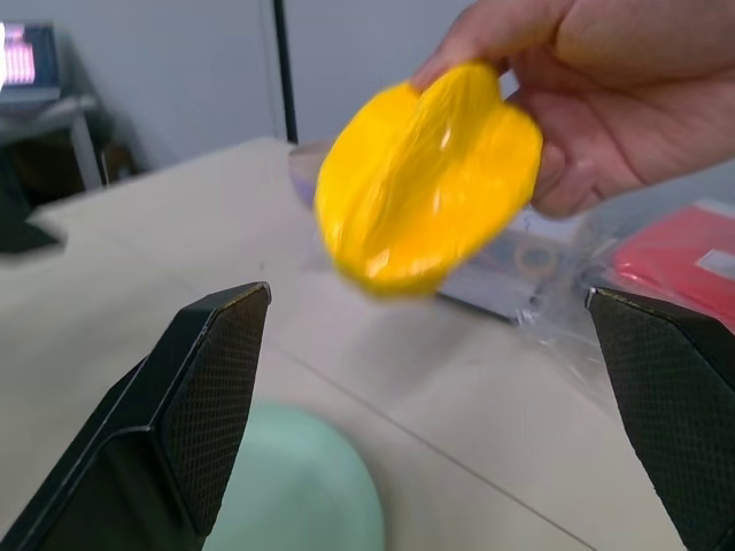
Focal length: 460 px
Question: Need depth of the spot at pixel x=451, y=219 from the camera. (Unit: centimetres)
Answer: 13.7 cm

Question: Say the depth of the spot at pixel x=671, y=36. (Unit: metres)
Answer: 0.126 m

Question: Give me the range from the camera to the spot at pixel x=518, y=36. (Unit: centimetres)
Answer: 14.5 cm

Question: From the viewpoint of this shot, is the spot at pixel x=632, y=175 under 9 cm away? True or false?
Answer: false

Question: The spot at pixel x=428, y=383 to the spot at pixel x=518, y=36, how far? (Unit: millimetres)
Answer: 285 mm

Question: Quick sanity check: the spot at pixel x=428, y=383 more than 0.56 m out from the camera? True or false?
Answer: false

